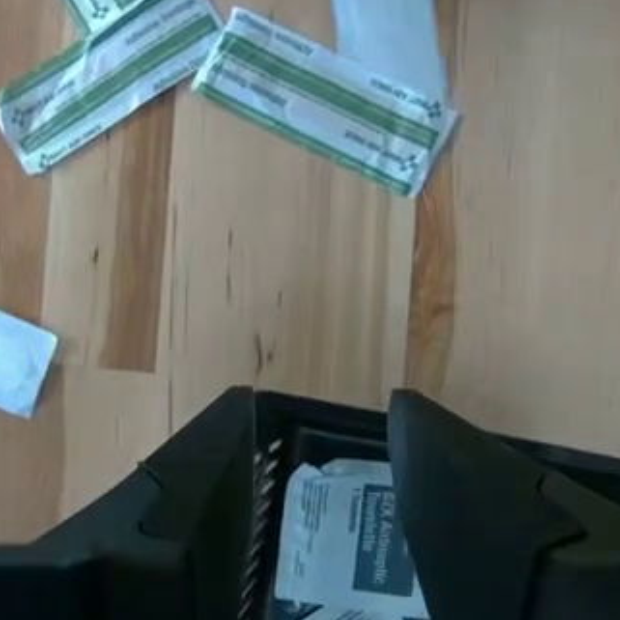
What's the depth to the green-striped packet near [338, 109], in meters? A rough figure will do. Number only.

0.22

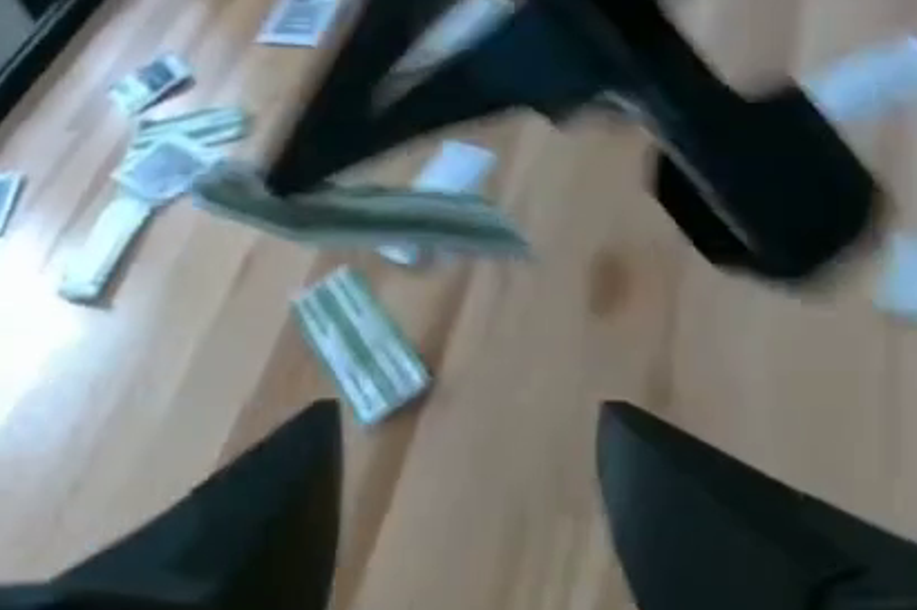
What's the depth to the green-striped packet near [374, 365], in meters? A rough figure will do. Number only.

0.34

